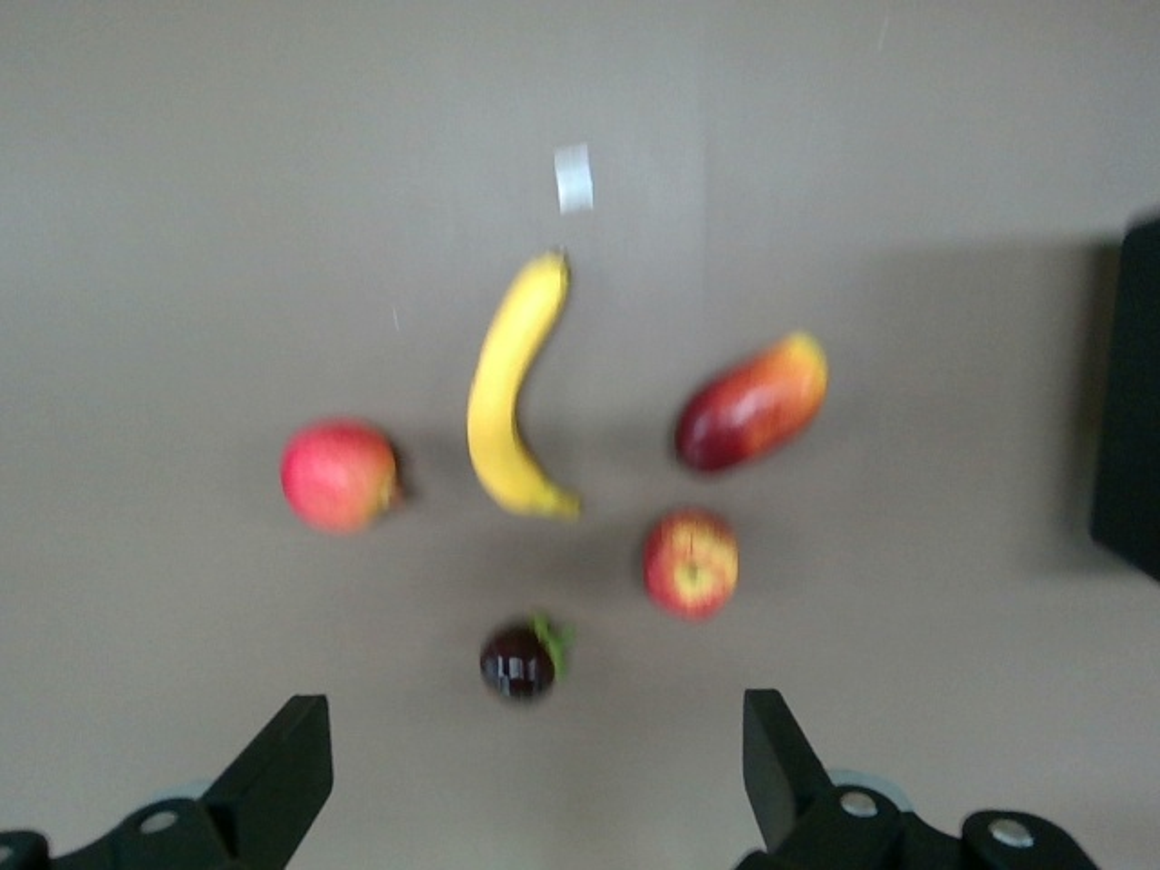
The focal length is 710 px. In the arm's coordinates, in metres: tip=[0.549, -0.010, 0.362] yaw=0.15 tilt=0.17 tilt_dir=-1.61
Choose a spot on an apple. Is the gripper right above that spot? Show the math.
Apple: at (689, 562)
Spot straight below the gripper: (586, 400)
Gap right in the image ~ 0.072 m
Gap up in the image ~ -0.106 m
Image right, in the arm's axes = (cos(yaw), sin(yaw)) = (cos(0.15), sin(0.15)) = (0.989, 0.149)
Image up, in the arm's axes = (-sin(yaw), cos(yaw)) = (-0.149, 0.989)
Move = gap right * image right + gap up * image up = 0.072 * (0.989, 0.149) + (-0.106) * (-0.149, 0.989) = (0.087, -0.094) m
Target = tip + move = (0.549, -0.010) + (0.087, -0.094) = (0.636, -0.104) m
Distance to move = sqrt(0.087**2 + (-0.094)**2) = 0.128 m
Lined up (within 0.02 m)? 0.128 >= 0.02, so no
